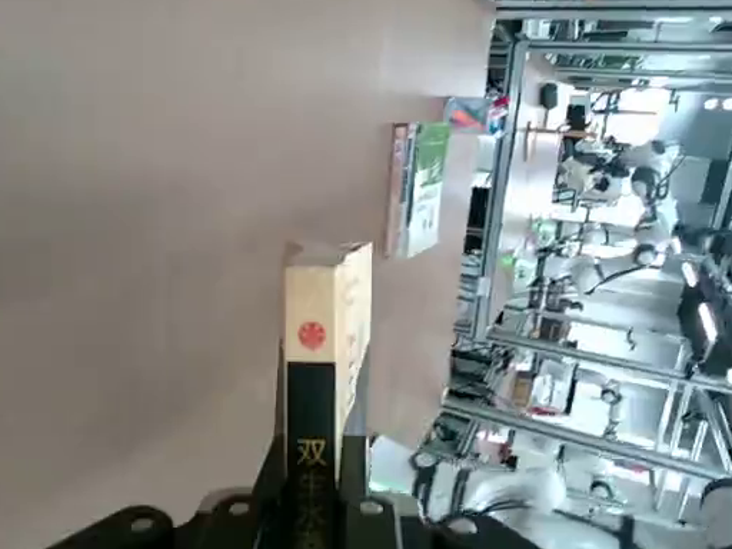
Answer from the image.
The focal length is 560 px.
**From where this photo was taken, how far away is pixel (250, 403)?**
About 26.3in

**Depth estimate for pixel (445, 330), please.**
About 63.7in

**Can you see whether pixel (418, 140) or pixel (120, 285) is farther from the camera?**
Pixel (418, 140)

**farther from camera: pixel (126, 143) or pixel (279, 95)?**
Pixel (279, 95)

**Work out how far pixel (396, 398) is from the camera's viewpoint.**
About 49.8in

